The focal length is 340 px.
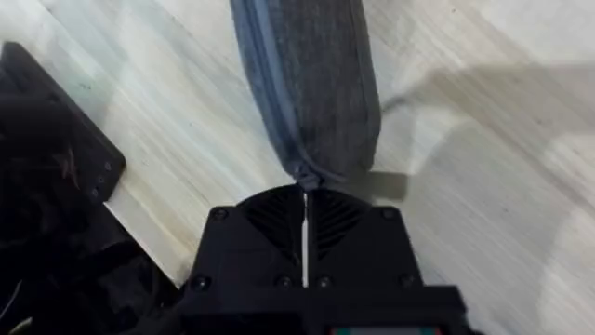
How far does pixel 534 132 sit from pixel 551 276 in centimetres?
9.5

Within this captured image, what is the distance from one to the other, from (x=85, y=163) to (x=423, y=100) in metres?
0.338

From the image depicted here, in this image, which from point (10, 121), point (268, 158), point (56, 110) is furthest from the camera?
point (56, 110)

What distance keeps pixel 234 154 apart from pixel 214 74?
0.226ft

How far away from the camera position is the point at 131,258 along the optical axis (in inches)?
57.07

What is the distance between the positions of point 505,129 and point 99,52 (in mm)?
359

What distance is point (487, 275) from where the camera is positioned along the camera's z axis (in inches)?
9.21

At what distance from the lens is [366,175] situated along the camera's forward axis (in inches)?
9.92

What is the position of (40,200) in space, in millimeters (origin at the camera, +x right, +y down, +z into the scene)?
(-1298, 189, 1688)

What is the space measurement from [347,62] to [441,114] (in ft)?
0.233

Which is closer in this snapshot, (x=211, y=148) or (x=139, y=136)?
(x=211, y=148)

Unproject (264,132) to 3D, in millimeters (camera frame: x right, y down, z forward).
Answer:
(-30, -25, 280)

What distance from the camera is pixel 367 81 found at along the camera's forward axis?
8.88 inches

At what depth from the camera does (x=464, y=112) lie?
0.714 ft

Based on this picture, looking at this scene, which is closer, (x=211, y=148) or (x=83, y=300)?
(x=211, y=148)

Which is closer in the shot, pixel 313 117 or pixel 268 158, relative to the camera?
pixel 313 117

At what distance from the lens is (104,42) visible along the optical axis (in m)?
0.329

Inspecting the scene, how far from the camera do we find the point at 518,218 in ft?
0.717

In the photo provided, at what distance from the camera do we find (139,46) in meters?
0.313

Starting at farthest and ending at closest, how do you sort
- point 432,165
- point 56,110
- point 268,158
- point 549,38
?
point 56,110, point 268,158, point 432,165, point 549,38

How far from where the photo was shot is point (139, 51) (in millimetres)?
314

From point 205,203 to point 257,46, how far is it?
0.612 ft

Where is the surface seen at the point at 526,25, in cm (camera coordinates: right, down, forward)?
(12.9, -7.9, 19.5)
